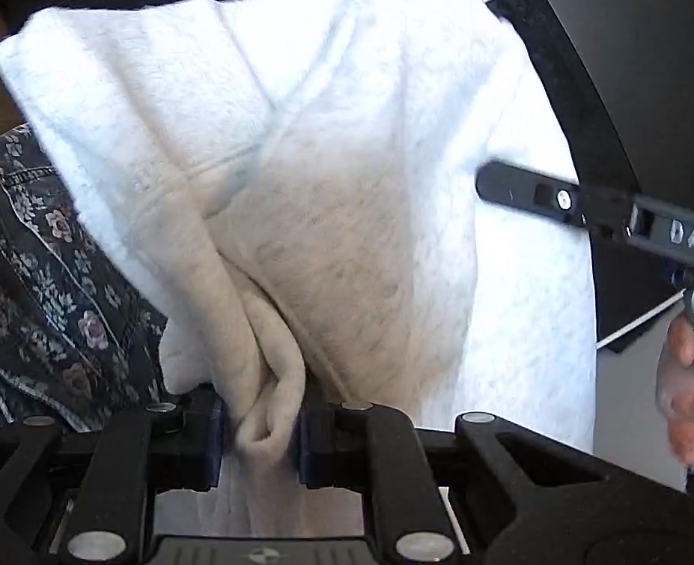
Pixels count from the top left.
- How far away from the viewer does the point at (632, 104) sit (meters)? Roughly is fine. Just the number.
= 1.20
- How far away from the viewer does the point at (234, 234) sit (meters)? Roughly is fine. Just the number.
= 0.14
- How far away from the viewer does the point at (195, 65) sit (meters)? Roughly is fine. Just the number.
= 0.14
- How far away from the viewer does the point at (358, 457) sit (meters)? Roughly is fine. Just the number.
= 0.10
